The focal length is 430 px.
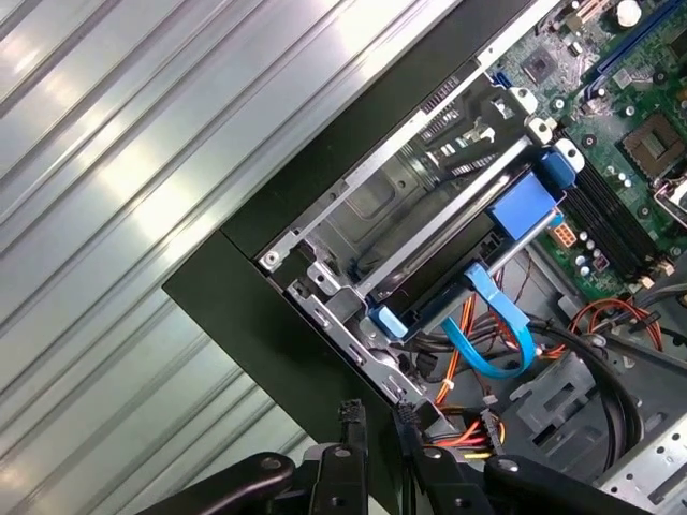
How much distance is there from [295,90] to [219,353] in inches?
9.04

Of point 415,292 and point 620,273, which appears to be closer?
point 415,292

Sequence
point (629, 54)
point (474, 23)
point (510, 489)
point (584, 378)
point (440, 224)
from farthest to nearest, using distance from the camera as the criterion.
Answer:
point (629, 54)
point (584, 378)
point (440, 224)
point (474, 23)
point (510, 489)

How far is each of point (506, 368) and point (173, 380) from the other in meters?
0.29

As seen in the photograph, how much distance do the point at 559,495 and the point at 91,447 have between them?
0.40 meters

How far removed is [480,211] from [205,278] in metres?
0.13

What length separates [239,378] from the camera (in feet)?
1.21

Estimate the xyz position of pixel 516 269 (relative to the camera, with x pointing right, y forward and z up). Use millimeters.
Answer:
(149, 365, -6)

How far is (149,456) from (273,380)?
259 millimetres

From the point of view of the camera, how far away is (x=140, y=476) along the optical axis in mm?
372

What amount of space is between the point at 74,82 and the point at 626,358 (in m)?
0.48

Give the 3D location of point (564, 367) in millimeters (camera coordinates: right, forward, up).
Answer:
(166, 318, -79)

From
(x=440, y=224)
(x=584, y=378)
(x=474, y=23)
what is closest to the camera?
(x=474, y=23)

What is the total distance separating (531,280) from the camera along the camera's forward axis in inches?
14.45

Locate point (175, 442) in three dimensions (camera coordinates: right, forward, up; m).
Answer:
(-0.148, 0.371, -0.158)

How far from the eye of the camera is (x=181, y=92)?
0.34 m

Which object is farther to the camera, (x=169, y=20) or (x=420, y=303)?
(x=169, y=20)

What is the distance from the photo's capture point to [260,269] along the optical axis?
18.6 cm

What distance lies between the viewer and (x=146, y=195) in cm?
34.9

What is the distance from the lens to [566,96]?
34.1 centimetres

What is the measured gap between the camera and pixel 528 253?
0.36 m

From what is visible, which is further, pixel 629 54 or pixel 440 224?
pixel 629 54

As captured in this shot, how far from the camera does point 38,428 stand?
36.3cm
